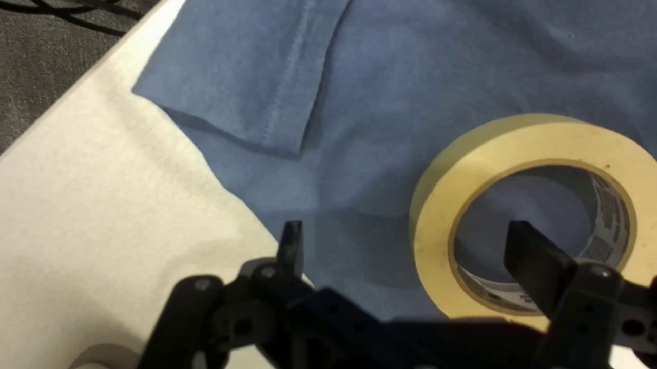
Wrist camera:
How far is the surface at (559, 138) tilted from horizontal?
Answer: 4°.
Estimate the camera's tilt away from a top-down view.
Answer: 23°.
